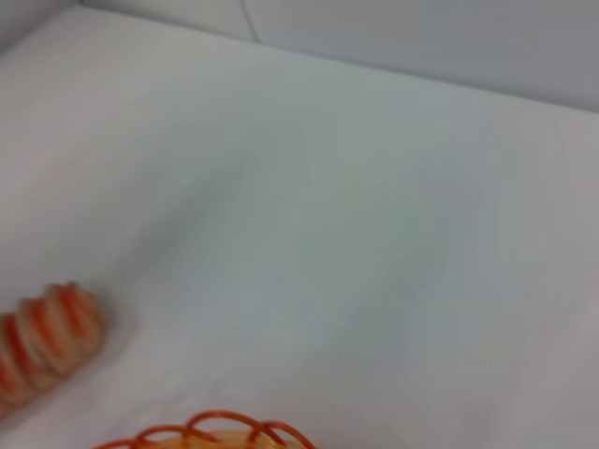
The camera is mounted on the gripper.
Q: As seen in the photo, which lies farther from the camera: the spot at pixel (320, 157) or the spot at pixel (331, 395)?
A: The spot at pixel (320, 157)
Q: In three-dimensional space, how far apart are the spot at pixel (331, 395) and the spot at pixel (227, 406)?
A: 2.4 in
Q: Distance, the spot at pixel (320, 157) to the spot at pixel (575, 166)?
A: 6.9 in
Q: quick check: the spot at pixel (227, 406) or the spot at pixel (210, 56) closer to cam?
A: The spot at pixel (227, 406)
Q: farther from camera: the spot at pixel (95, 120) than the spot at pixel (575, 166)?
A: Yes
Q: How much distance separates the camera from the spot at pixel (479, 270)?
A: 12.8 in
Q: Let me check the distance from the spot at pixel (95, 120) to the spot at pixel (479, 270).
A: 16.7 in
